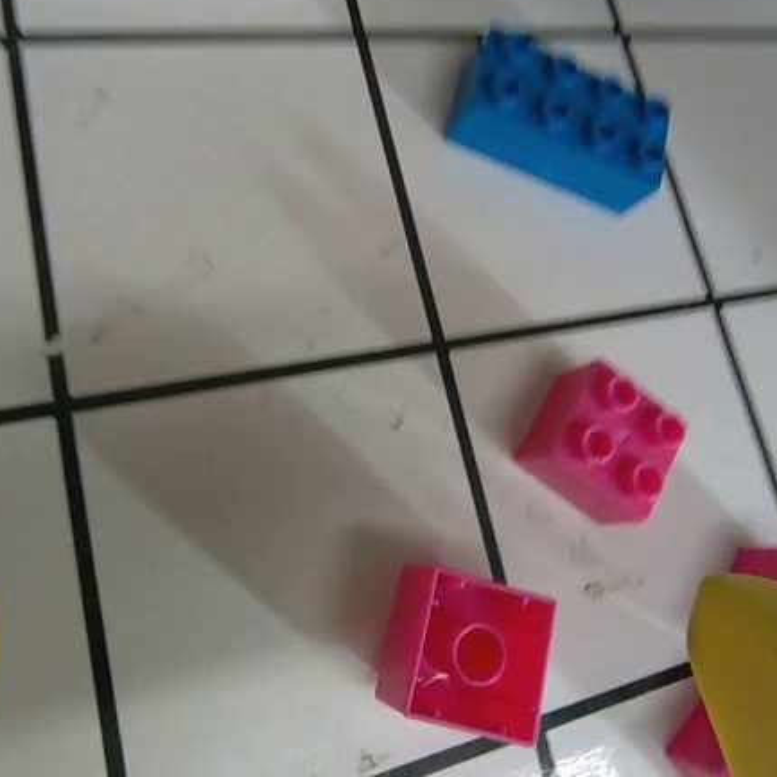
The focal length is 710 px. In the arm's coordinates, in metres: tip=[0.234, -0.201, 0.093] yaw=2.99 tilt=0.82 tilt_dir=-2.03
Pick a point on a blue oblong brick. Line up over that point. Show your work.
Blue oblong brick: pixel (558, 119)
Spot straight below the gripper: (233, 595)
Offset right in the picture: about 0.082 m
Offset up in the picture: about 0.127 m
Picture right, in the arm's axes = (cos(yaw), sin(yaw)) = (cos(2.99), sin(2.99)) = (-0.989, 0.151)
Picture up, in the arm's axes = (-sin(yaw), cos(yaw)) = (-0.151, -0.989)
Move = offset right * picture right + offset up * picture up = 0.082 * (-0.989, 0.151) + 0.127 * (-0.151, -0.989) = (-0.100, -0.113) m
New position = tip + move = (0.234, -0.201) + (-0.100, -0.113) = (0.134, -0.314) m
Length of the move = sqrt((-0.100)^2 + (-0.113)^2) = 0.151 m
Lined up already (within 0.02 m)? 0.151 >= 0.02, so no
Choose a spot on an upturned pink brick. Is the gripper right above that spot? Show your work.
Upturned pink brick: pixel (469, 652)
Spot straight below the gripper: (233, 595)
Offset right in the picture: about 0.050 m
Offset up in the picture: about -0.013 m
Picture right, in the arm's axes = (cos(yaw), sin(yaw)) = (cos(2.99), sin(2.99)) = (-0.989, 0.151)
Picture up, in the arm's axes = (-sin(yaw), cos(yaw)) = (-0.151, -0.989)
Move = offset right * picture right + offset up * picture up = 0.050 * (-0.989, 0.151) + (-0.013) * (-0.151, -0.989) = (-0.047, 0.020) m
New position = tip + move = (0.234, -0.201) + (-0.047, 0.020) = (0.187, -0.181) m
Length of the move = sqrt((-0.047)^2 + 0.020^2) = 0.051 m
Lined up (within 0.02 m)? 0.051 >= 0.02, so no
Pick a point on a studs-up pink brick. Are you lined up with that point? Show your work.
Studs-up pink brick: pixel (602, 440)
Spot straight below the gripper: (233, 595)
Offset right in the picture: about 0.088 m
Offset up in the picture: about 0.037 m
Picture right, in the arm's axes = (cos(yaw), sin(yaw)) = (cos(2.99), sin(2.99)) = (-0.989, 0.151)
Picture up, in the arm's axes = (-sin(yaw), cos(yaw)) = (-0.151, -0.989)
Move = offset right * picture right + offset up * picture up = 0.088 * (-0.989, 0.151) + 0.037 * (-0.151, -0.989) = (-0.093, -0.023) m
New position = tip + move = (0.234, -0.201) + (-0.093, -0.023) = (0.141, -0.224) m
Length of the move = sqrt((-0.093)^2 + (-0.023)^2) = 0.096 m
Lined up (within 0.02 m)? 0.096 >= 0.02, so no
